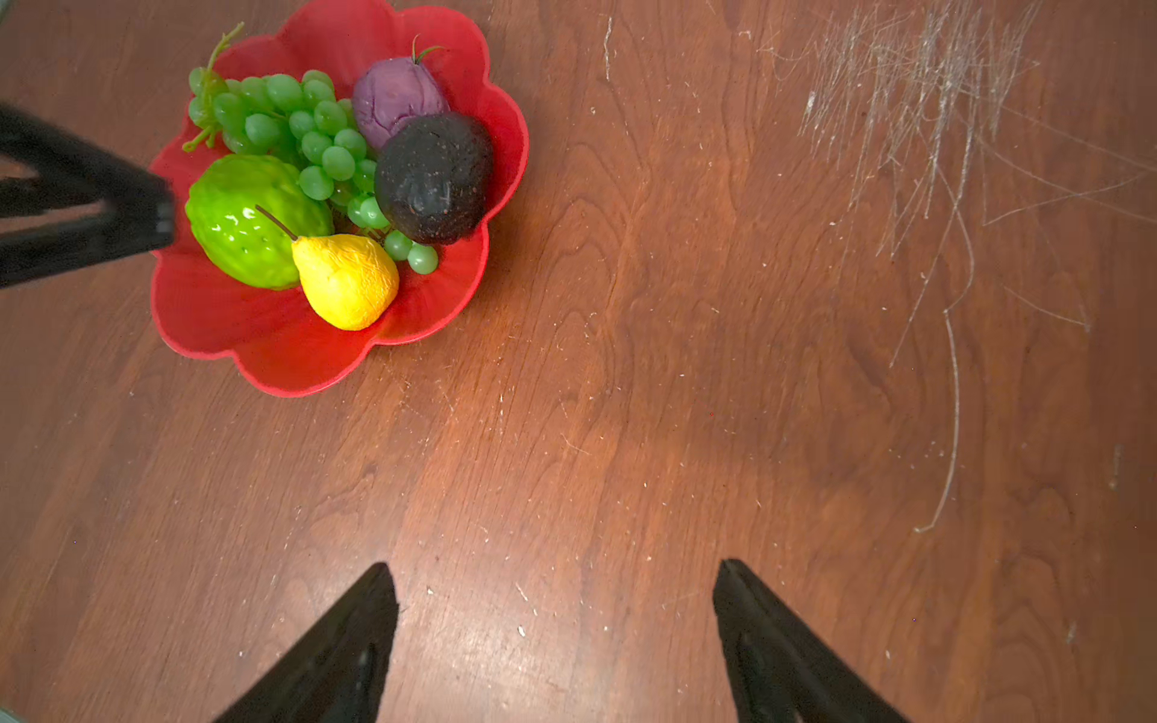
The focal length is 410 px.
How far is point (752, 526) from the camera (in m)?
0.222
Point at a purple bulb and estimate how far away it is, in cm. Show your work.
Location: (395, 91)
Endpoints: (356, 119), (431, 75)
Apparent span = √((431 - 356)² + (119 - 75)²) = 87 px
Actual span ≈ 5.3 cm
Depth = focal length × actual span / apparent span = 410 × 5.3 / 87 = 25.0 cm
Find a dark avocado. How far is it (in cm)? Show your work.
Location: (435, 161)
Endpoints: (376, 173), (489, 182)
Apparent span = √((489 - 376)² + (182 - 173)²) = 113 px
Actual span ≈ 5.8 cm
Depth = focal length × actual span / apparent span = 410 × 5.8 / 113 = 21.0 cm
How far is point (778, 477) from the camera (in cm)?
22.5
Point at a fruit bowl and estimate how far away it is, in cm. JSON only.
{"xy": [219, 317], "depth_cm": 25.6}
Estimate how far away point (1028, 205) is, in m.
0.236
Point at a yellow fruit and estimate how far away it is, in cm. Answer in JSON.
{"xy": [347, 269], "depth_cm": 23.5}
